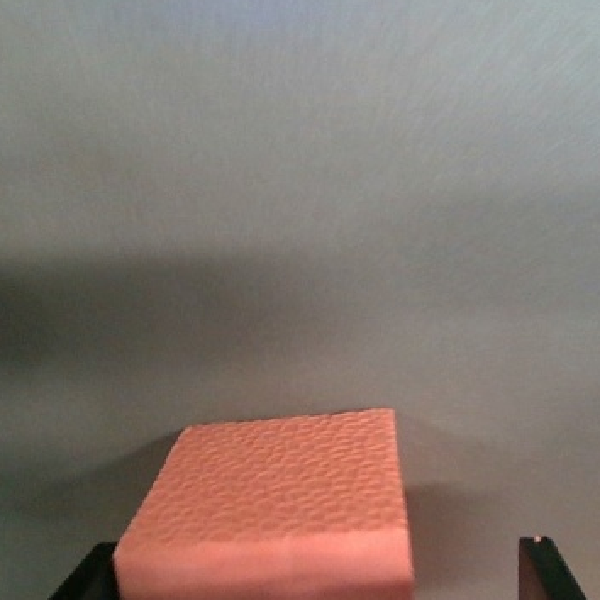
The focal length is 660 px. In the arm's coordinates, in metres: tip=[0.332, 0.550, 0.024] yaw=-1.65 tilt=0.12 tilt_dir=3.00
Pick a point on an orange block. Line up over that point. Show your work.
Orange block: at (263, 565)
Spot straight below the gripper: (328, 548)
Offset right in the picture ≈ -0.010 m
Offset up in the picture ≈ 0.017 m (measured in the arm's xy plane; from this camera angle, the point appears below the landing spot)
Picture right, in the arm's axes = (cos(yaw), sin(yaw)) = (cos(-1.65), sin(-1.65)) = (-0.079, -0.997)
Picture up, in the arm's axes = (-sin(yaw), cos(yaw)) = (0.997, -0.079)
Move = offset right × picture right + offset up × picture up = -0.010 × (-0.079, -0.997) + 0.017 × (0.997, -0.079) = (0.018, 0.009) m
Target = tip + move = (0.332, 0.550) + (0.018, 0.009) = (0.350, 0.559) m
Length of the move = √(0.018² + 0.009²) = 0.02012 m
Lined up before the move (within 0.02 m)? 0.02012 ≥ 0.02, so no
